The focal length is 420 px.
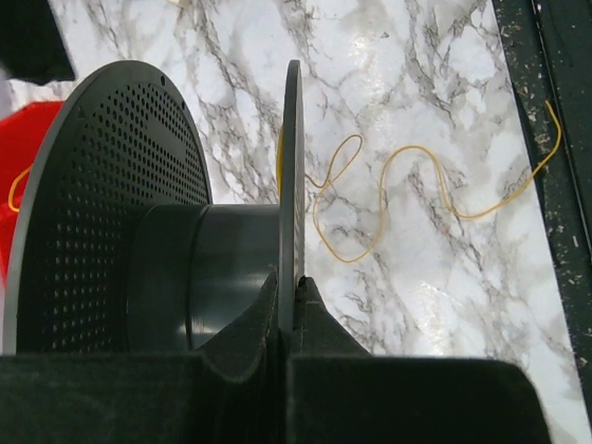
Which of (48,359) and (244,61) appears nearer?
(48,359)

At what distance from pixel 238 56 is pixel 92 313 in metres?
0.456

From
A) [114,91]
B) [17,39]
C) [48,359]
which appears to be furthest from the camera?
[114,91]

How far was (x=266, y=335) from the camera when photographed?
91mm

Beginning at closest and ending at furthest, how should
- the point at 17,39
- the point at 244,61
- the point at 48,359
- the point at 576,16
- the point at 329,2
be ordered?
1. the point at 48,359
2. the point at 17,39
3. the point at 576,16
4. the point at 329,2
5. the point at 244,61

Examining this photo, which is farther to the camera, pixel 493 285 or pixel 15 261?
pixel 493 285

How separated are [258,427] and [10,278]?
0.251 ft

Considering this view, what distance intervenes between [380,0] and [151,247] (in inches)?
16.20

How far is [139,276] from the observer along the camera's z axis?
15.7 centimetres

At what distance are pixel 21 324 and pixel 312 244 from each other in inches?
15.87

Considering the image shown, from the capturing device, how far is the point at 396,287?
0.456 metres

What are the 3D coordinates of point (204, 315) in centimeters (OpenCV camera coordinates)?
(-3.4, 3.5, 15.5)

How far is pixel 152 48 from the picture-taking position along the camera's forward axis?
0.575 m

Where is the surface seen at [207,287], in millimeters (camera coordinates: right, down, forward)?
(-33, 24, 156)

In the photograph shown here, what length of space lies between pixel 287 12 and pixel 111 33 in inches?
10.79

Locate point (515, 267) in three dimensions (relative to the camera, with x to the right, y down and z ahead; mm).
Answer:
(223, 47, 409)

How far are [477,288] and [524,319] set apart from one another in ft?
0.180

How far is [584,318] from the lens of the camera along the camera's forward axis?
15.55 inches

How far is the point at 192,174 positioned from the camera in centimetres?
23.4

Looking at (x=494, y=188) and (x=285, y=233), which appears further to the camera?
(x=494, y=188)

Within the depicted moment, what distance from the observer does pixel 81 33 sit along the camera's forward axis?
624mm

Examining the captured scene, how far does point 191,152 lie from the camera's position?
0.229 meters

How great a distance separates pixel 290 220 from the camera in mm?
103
